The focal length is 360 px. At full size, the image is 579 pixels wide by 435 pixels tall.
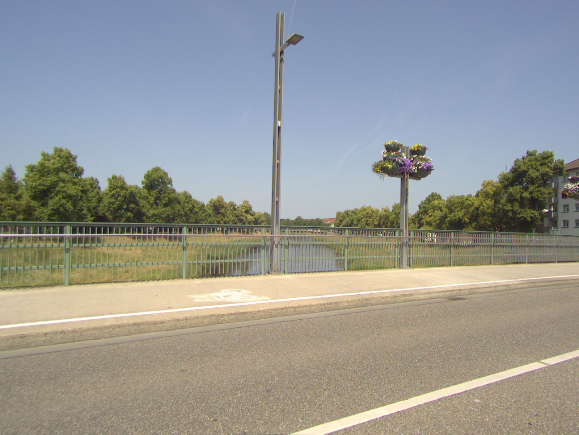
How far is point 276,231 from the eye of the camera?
9802mm

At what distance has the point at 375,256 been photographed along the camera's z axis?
11.7m

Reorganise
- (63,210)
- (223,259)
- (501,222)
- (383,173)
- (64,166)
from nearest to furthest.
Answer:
(223,259) → (383,173) → (63,210) → (64,166) → (501,222)

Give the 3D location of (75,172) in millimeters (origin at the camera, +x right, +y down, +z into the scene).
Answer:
(-40577, -8211, 66050)

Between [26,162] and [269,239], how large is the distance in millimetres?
60561

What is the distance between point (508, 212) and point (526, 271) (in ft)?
253

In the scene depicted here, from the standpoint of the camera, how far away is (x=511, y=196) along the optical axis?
6975cm

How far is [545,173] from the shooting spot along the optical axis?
6877cm

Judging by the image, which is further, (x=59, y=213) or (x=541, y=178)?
(x=541, y=178)

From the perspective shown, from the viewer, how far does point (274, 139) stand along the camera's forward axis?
32.6ft

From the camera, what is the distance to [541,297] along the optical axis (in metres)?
8.14

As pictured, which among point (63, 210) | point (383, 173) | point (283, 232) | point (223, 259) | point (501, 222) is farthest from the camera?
point (501, 222)

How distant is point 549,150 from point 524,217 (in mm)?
12812

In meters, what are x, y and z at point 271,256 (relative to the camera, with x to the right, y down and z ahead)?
(-0.49, 1.03, 9.72)

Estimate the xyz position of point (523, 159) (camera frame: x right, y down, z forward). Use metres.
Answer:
(43.66, -10.41, 68.50)

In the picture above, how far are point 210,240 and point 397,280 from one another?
4.84 meters

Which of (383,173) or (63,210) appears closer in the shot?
(383,173)

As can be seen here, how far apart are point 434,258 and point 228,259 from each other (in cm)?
788

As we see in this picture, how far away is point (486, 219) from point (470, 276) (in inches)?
2927

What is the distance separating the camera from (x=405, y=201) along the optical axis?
40.4 ft

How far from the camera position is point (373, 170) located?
12.3 meters

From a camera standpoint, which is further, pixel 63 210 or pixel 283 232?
pixel 63 210

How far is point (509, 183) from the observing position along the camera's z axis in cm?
7273
